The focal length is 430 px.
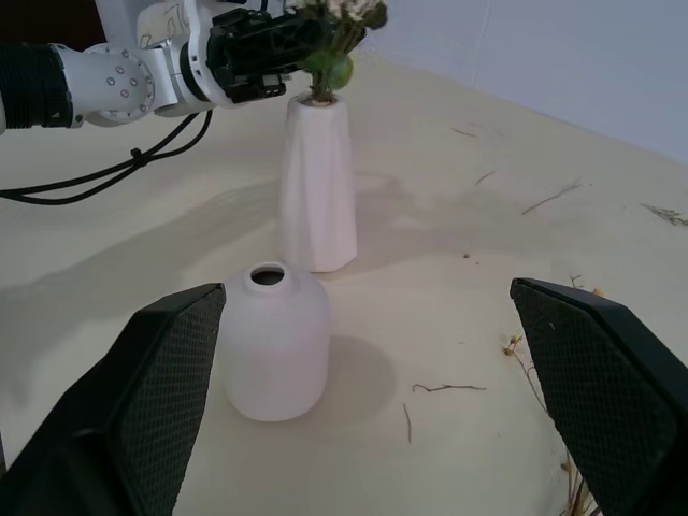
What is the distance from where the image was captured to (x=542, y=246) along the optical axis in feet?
1.417

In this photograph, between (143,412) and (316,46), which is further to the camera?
(316,46)

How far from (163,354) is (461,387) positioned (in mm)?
263

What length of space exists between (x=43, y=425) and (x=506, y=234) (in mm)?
447

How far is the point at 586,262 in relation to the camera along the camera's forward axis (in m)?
0.413

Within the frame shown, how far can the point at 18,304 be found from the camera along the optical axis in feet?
1.107

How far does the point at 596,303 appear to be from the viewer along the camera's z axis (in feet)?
0.247

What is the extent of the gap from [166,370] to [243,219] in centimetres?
38.4

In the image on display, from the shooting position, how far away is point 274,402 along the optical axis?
0.252 meters

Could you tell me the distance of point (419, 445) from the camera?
0.860 ft

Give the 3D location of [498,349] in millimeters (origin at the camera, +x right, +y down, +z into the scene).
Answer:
(122, 71, 324)

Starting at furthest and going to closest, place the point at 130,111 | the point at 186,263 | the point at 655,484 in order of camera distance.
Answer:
the point at 186,263 > the point at 130,111 > the point at 655,484

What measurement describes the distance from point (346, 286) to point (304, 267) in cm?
4.1

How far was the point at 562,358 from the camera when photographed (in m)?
0.081

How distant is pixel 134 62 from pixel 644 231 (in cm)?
51.7

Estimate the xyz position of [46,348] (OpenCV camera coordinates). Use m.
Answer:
(-0.214, 0.067, 0.308)

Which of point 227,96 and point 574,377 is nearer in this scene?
point 574,377

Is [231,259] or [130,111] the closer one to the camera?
[130,111]

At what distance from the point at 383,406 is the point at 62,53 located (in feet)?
1.023

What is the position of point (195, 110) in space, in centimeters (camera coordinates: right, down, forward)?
(-11.5, -11.8, 33.9)

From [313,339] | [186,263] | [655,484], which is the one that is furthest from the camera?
[186,263]

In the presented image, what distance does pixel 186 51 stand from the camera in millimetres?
306

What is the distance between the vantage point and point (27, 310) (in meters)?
0.334
